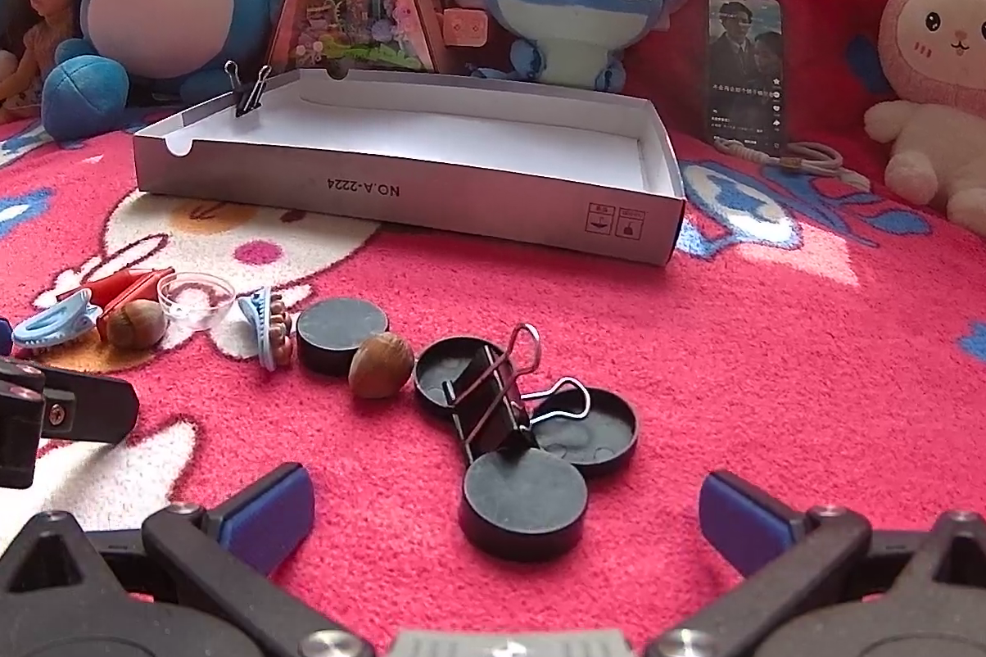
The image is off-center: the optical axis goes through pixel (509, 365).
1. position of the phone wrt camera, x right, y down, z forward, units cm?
(21.6, -26.5, 49.2)
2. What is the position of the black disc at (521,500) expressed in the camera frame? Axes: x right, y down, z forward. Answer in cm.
(0.3, 4.4, 14.9)
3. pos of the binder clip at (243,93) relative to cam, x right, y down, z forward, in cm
(-19.3, -16.6, 38.9)
